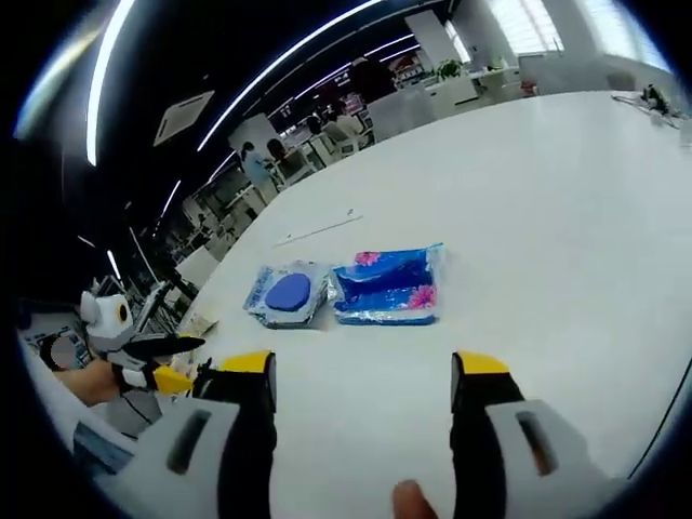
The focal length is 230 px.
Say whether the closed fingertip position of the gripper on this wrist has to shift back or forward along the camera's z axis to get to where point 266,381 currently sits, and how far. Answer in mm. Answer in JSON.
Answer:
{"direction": "back", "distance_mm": 51}

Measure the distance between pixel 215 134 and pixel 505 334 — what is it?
241.49 inches

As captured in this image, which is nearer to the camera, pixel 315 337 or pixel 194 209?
pixel 315 337

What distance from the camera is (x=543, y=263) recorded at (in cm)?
17.5

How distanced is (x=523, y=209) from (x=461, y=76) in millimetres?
3434

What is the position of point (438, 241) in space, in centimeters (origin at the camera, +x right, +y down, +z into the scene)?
(10.5, -1.5, 28.5)

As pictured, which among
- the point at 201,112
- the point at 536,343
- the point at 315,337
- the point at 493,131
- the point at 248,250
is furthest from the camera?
the point at 201,112

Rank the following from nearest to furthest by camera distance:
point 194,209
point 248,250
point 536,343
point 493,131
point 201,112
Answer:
point 536,343
point 493,131
point 248,250
point 201,112
point 194,209

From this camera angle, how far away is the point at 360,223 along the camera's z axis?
0.435m

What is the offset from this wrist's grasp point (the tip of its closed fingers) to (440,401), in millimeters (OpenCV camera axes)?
(55, 64, 17)

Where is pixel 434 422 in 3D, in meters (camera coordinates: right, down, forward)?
(0.059, 0.132, 0.134)

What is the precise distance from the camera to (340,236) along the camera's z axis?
44.0cm

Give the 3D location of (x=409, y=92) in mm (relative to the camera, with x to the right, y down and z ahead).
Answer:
(334, -1045, 1188)

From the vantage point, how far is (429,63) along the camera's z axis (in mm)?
3732

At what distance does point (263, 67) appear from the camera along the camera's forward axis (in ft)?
9.001

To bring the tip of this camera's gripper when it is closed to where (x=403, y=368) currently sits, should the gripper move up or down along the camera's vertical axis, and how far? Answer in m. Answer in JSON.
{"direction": "down", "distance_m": 0.050}

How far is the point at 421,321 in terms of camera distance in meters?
0.211

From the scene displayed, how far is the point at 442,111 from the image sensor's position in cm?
262.5

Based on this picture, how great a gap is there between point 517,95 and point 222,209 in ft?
19.709

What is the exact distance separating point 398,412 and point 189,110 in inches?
154.29

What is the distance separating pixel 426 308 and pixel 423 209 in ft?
0.641

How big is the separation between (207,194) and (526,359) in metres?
5.964

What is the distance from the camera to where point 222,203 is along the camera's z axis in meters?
4.730

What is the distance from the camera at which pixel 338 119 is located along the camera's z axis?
2.390 metres

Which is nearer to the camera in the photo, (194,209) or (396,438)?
(396,438)

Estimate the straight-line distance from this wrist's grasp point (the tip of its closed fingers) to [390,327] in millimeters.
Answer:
107

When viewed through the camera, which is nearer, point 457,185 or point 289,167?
point 457,185
